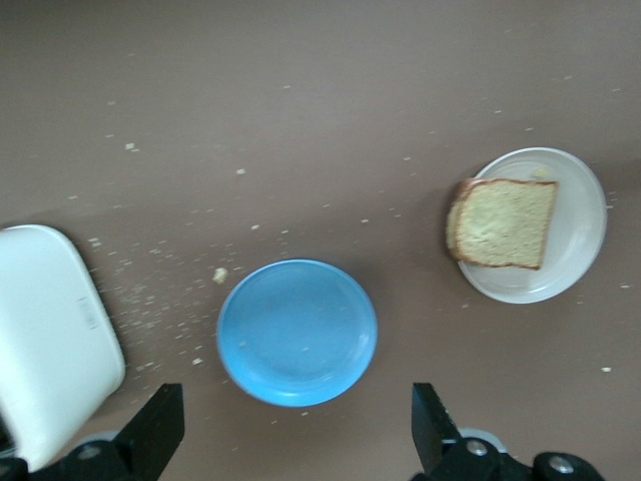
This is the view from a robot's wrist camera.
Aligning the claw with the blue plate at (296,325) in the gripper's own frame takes 1.0 inches to the left and 2.8 inches down.
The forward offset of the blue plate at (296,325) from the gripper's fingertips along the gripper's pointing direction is 13.1 inches.
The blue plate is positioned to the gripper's left.
